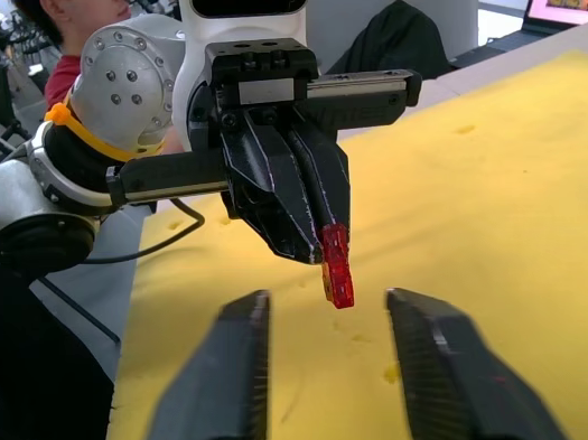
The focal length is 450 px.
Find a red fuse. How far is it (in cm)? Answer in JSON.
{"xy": [336, 251], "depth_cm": 9.8}
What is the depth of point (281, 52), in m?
0.146
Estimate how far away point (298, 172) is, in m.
0.117
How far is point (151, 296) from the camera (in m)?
0.367
